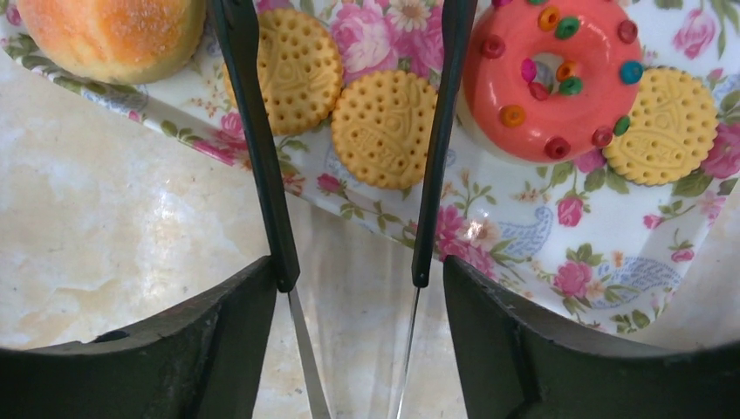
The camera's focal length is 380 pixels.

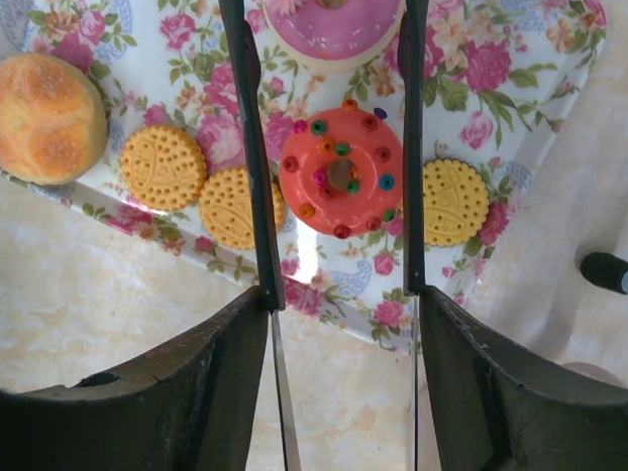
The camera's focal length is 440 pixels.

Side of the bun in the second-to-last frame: left.
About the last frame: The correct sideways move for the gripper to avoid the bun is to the right.
